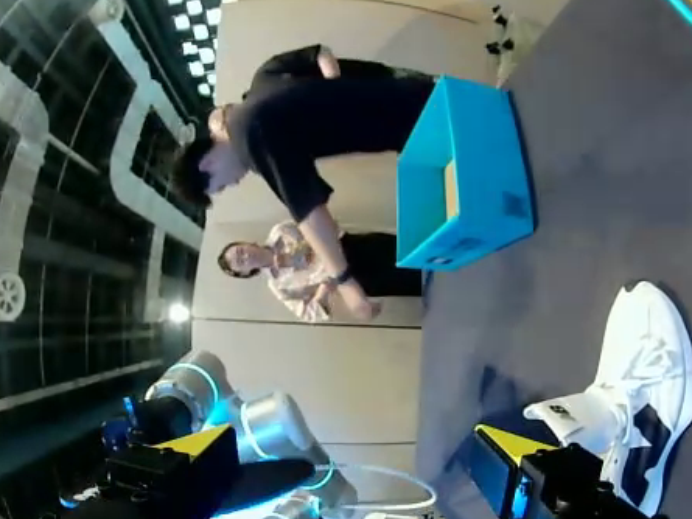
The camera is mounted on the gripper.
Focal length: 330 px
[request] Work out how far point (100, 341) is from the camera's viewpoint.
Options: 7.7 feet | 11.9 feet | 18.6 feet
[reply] 11.9 feet
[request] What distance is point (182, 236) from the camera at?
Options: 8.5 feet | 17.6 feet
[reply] 17.6 feet
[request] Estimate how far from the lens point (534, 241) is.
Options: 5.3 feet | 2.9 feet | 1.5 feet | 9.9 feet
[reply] 1.5 feet
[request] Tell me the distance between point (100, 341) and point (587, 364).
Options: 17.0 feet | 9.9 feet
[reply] 17.0 feet
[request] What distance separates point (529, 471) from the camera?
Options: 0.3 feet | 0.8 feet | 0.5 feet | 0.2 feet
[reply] 0.2 feet
